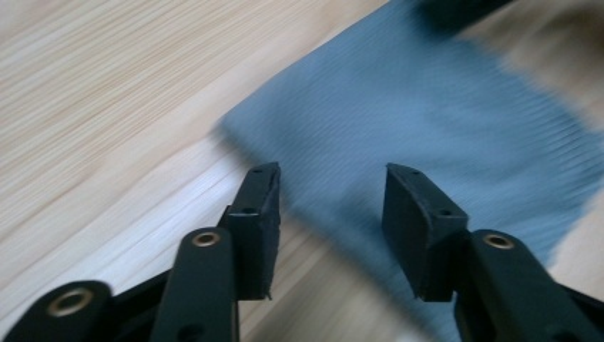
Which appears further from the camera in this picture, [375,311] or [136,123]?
[136,123]

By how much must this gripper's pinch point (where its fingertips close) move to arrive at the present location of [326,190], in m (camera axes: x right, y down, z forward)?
(-0.001, 0.001, 0.002)

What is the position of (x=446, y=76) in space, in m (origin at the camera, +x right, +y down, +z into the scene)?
(0.067, -0.043, 0.141)

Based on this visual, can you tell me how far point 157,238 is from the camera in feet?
0.35

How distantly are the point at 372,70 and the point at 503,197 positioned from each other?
2.94 inches

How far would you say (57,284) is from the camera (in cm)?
9.8

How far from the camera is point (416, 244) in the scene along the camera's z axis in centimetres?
7.5

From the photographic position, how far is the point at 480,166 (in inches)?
4.90

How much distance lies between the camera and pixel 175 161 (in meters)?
0.12

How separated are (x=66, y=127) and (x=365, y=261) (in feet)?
0.41

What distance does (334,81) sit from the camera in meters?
0.13

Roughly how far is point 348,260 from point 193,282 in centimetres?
6.3

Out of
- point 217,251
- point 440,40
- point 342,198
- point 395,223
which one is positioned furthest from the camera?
point 440,40

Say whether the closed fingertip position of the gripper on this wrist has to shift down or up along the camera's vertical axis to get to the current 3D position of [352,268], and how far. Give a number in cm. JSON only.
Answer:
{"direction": "down", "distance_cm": 2.7}

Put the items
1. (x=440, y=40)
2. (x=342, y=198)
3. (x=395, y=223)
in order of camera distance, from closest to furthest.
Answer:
(x=395, y=223) < (x=342, y=198) < (x=440, y=40)

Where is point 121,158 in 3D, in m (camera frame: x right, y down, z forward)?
(-0.068, -0.004, 0.116)

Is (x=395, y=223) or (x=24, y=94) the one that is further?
(x=24, y=94)

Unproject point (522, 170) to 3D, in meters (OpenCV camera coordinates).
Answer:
(0.091, 0.000, 0.126)

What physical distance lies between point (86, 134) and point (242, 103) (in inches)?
2.45

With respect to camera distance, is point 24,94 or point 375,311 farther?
point 24,94

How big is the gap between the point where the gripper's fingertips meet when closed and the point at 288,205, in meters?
0.02

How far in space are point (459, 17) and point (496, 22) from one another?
3.3 cm

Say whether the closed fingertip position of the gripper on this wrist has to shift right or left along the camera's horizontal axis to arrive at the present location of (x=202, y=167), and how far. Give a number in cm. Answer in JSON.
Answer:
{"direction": "left", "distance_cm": 4.8}

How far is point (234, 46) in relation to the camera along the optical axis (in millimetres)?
142

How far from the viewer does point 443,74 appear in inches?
5.57

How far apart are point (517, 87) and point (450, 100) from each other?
36mm

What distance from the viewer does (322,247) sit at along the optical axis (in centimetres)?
10.8
